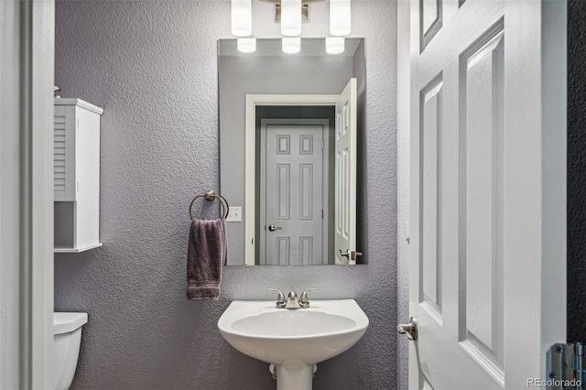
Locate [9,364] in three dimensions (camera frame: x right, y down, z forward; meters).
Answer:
(-0.30, 0.18, 0.52)

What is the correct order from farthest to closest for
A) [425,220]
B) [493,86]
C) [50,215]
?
[425,220] → [493,86] → [50,215]

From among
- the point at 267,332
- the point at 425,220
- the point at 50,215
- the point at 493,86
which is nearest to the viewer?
the point at 50,215

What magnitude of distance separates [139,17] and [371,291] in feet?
5.31

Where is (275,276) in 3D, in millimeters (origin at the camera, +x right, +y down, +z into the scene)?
(-81, 366, 2223)

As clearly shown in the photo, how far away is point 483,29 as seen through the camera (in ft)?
2.73

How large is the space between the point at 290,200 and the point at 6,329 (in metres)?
1.73

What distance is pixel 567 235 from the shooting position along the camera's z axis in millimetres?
635

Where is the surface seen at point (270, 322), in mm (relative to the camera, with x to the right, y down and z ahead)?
(-93, 530, 2041)

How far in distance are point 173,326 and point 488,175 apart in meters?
1.75

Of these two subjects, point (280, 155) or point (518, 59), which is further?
point (280, 155)

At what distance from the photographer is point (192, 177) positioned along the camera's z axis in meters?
2.22

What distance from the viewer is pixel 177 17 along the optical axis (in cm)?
221

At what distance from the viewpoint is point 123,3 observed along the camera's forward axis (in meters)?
2.22

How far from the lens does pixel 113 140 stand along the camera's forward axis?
87.1 inches

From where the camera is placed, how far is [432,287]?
1.14 meters

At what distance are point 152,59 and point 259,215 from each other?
854 mm

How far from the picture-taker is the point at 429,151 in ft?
3.79

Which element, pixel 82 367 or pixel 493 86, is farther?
pixel 82 367

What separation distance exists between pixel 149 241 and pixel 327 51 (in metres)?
1.17

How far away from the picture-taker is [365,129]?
7.29 ft

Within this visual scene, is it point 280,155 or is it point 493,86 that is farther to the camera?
point 280,155

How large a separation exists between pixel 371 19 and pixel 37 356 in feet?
6.72
